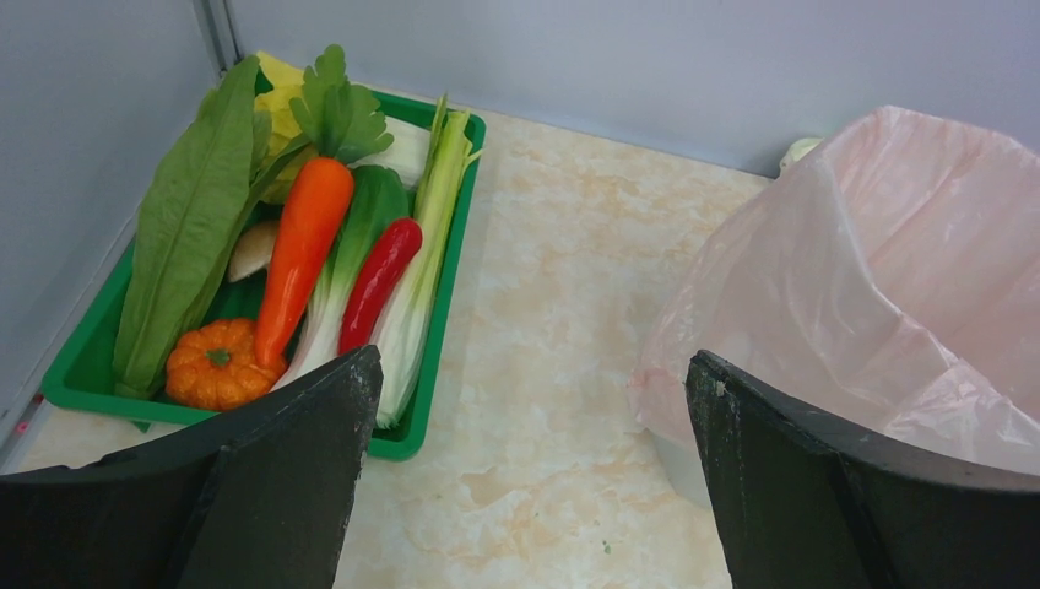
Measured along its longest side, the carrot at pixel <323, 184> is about 16 centimetres.
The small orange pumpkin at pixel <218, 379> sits 36 centimetres from the camera.
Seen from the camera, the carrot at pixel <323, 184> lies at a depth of 42 centimetres.
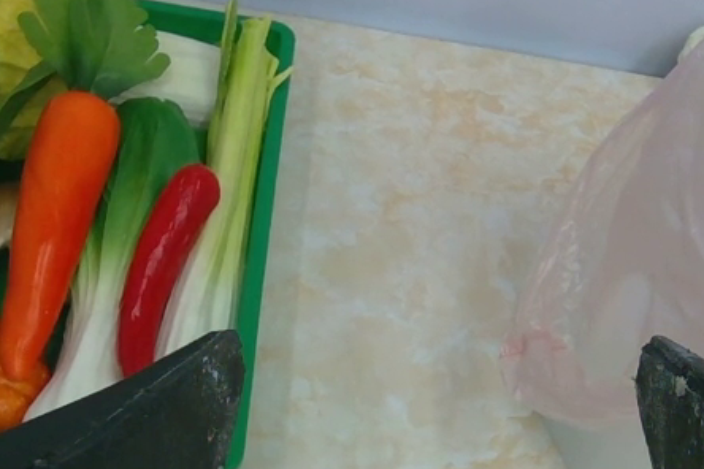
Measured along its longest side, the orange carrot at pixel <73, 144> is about 16 centimetres.
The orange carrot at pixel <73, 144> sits 39 centimetres from the camera.
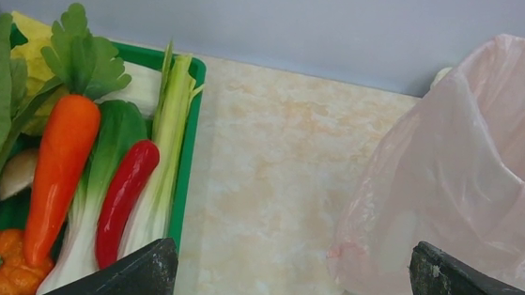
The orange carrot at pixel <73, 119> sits 39 centimetres from the camera.
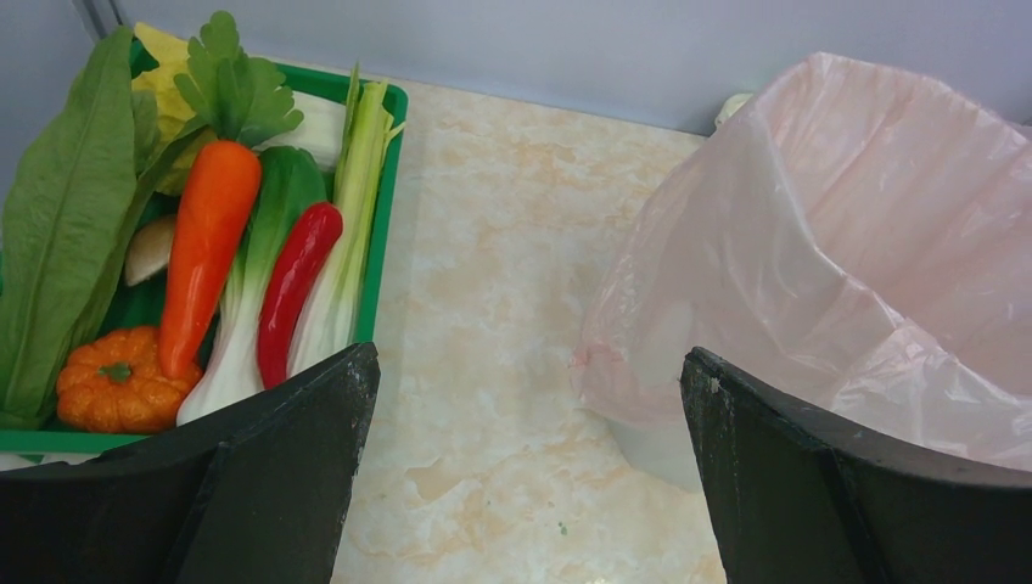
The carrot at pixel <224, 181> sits 37 centimetres from the camera.
